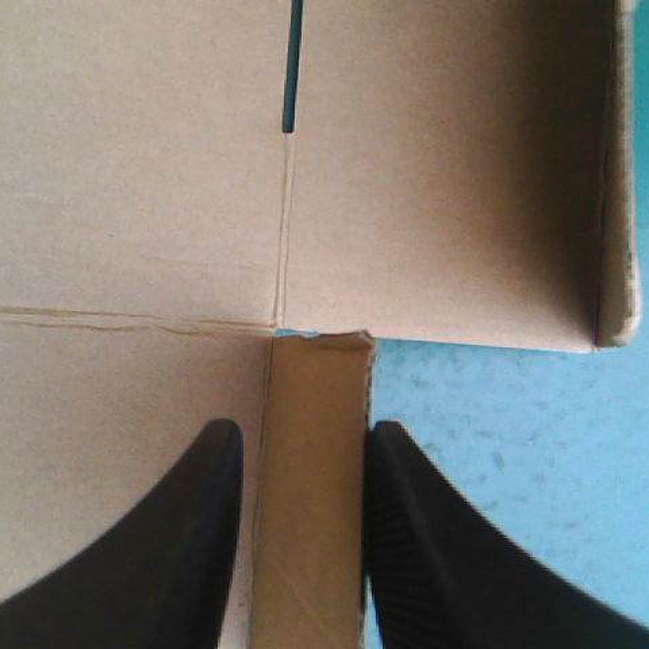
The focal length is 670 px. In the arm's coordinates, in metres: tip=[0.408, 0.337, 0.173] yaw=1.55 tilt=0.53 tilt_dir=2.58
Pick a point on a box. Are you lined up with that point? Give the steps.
Box: pixel (102, 226)
Spot straight below the gripper: (224, 422)
Offset right in the image: about -0.037 m
Offset up in the image: about 0.055 m
Image right, in the arm's axes = (cos(yaw), sin(yaw)) = (cos(1.55), sin(1.55)) = (0.021, 1.000)
Image up, in the arm's axes = (-sin(yaw), cos(yaw)) = (-1.000, 0.021)
Move = offset right * image right + offset up * image up = -0.037 * (0.021, 1.000) + 0.055 * (-1.000, 0.021) = (-0.056, -0.036) m
New position = tip + move = (0.408, 0.337) + (-0.056, -0.036) = (0.352, 0.301) m
Length of the move = sqrt((-0.056)^2 + (-0.036)^2) = 0.067 m
Lined up (within 0.02 m)? 0.067 >= 0.02, so no
